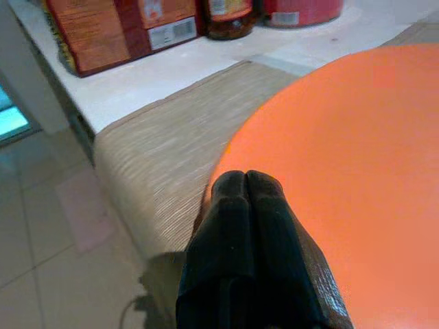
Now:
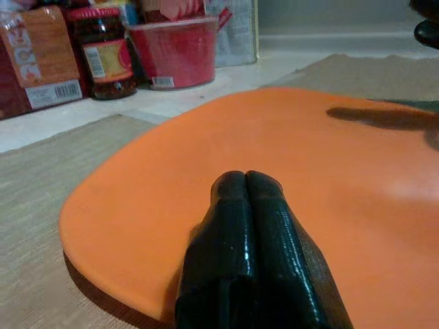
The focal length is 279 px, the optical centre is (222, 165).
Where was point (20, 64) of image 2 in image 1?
[146, 3]
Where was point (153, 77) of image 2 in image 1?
[275, 13]
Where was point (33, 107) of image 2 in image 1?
[153, 49]
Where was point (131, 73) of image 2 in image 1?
[251, 8]
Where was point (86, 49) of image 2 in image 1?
out of view
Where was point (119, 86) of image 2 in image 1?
[238, 24]
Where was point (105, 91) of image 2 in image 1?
[223, 30]
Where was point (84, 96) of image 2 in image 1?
[198, 35]
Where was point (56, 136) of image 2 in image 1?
[193, 86]
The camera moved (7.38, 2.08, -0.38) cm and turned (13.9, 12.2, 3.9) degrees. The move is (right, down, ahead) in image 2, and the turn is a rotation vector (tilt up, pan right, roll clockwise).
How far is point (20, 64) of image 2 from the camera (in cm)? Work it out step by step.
In image 1: (146, 3)
Lens distortion: small
With the camera's turn undone = (146, 3) rotated by (-13.9, -12.2, -3.9) degrees = (80, 82)
Parallax in x = 80 − 20 = 60 px
Pixels from centre = 80 − 222 = -142 px
Depth = (focal length × move right − pixels from centre × move ahead) / parallax = (279 × 7.38 − (-142) × (-0.38)) / 60 = (2059.02 − 53.96) / 60 = 2005.06 / 60 = 33.4 cm
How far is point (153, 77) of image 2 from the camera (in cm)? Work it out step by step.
In image 1: (275, 13)
Lens distortion: small
With the camera's turn undone = (275, 13) rotated by (-13.9, -12.2, -3.9) degrees = (205, 92)
Parallax in x = 205 − 153 = 52 px
Pixels from centre = 205 − 222 = -17 px
Depth = (focal length × move right − pixels from centre × move ahead) / parallax = (279 × 7.38 − (-17) × (-0.38)) / 52 = (2059.02 − 6.46) / 52 = 2052.56 / 52 = 39.5 cm
